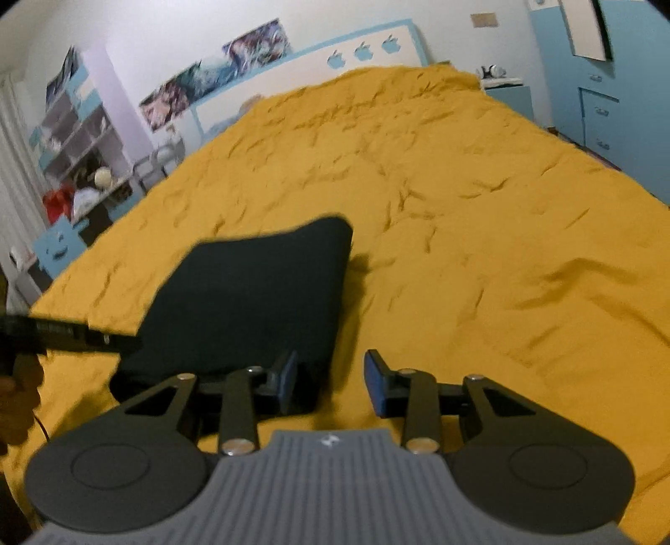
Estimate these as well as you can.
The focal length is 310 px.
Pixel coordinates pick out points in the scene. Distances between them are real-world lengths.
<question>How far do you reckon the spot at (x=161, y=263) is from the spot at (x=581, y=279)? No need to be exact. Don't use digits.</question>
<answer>sixty-six centimetres</answer>
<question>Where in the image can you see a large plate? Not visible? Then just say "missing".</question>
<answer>missing</answer>
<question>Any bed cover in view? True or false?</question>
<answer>true</answer>
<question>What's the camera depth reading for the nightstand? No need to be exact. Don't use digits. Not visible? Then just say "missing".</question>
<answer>one hundred seventeen centimetres</answer>
